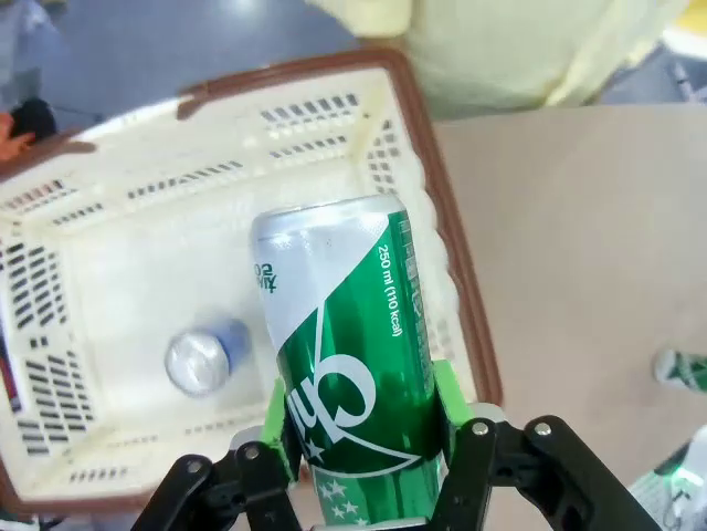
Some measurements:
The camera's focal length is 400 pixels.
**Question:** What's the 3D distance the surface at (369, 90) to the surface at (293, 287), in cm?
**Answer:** I get 23.1 centimetres.

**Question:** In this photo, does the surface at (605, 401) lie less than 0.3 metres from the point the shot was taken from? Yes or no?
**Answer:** No.

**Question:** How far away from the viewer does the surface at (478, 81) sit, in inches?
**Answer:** About 18.9 inches.

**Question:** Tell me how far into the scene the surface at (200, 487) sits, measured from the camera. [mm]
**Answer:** Roughly 93 millimetres from the viewpoint.

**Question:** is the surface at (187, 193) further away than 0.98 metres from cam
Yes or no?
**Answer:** No.

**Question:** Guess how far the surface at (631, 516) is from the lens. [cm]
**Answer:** Estimated at 6.8 centimetres.

